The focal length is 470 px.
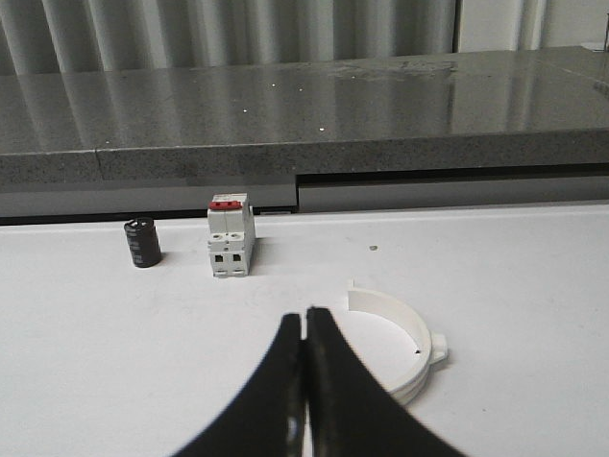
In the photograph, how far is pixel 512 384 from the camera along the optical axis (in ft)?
1.119

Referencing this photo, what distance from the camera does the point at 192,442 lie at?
0.216 feet

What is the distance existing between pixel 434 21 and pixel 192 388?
955 mm

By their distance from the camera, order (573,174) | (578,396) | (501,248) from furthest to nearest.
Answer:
(573,174) > (501,248) > (578,396)

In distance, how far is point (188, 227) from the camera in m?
0.586

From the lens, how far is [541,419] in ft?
1.032

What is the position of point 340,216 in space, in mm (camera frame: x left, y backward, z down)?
(-45, -587, -15)

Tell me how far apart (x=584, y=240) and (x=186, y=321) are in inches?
16.39

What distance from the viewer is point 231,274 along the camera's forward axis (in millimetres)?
479

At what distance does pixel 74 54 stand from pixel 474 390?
3.585ft

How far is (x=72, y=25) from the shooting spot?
3.416 feet

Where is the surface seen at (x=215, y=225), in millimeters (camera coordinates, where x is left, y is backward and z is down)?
(88, -469, -3)

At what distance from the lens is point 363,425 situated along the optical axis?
0.068 metres

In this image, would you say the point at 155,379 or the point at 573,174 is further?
the point at 573,174

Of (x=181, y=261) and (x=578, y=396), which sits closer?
(x=578, y=396)

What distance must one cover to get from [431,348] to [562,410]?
9.0cm

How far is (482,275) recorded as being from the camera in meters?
0.461

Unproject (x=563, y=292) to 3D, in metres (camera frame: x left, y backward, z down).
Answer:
(-0.233, -0.432, 0.057)

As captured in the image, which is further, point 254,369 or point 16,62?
point 16,62

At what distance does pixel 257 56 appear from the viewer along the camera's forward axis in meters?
1.055

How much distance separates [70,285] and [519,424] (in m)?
0.421

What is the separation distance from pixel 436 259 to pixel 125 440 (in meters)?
0.326

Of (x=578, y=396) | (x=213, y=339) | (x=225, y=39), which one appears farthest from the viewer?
(x=225, y=39)
